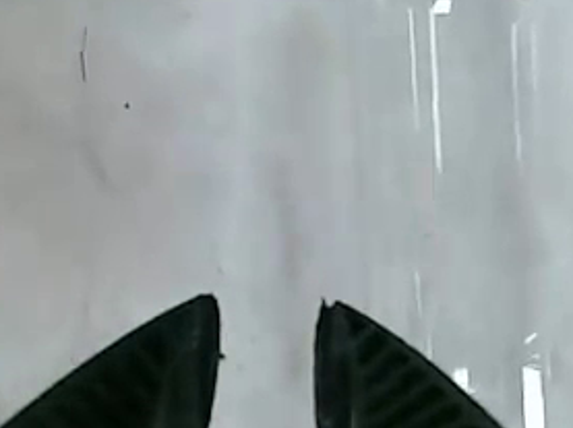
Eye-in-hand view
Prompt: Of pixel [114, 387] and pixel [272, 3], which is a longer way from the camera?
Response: pixel [272, 3]

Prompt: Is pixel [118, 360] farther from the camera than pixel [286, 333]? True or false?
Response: False

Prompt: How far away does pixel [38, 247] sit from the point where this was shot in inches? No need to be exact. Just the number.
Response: 8

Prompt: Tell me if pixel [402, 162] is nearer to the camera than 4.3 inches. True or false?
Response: False

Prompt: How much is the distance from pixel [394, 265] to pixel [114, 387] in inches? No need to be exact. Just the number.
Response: 3

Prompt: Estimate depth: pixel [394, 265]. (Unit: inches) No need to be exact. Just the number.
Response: 7

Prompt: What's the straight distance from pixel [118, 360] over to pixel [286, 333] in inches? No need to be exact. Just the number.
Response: 3

